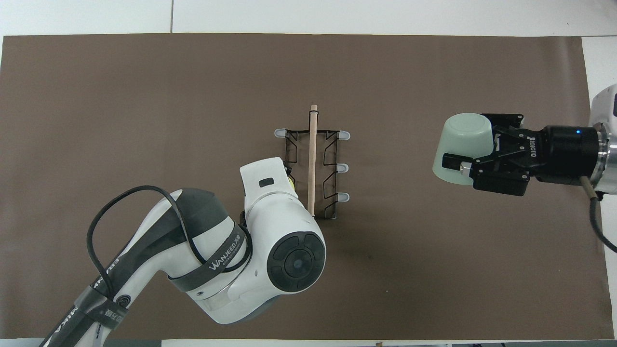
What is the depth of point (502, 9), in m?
0.915
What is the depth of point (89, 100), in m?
0.881
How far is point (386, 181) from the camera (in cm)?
85.0
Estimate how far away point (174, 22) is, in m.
0.902
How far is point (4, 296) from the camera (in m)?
0.814
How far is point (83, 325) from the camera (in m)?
0.302
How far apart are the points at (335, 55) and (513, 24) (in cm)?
50.4
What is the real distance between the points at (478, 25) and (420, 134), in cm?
35.3
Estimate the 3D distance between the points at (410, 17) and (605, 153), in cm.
67.0
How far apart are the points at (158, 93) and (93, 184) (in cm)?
29.0
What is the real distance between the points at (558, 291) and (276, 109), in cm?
84.7
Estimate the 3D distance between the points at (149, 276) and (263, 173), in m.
0.201
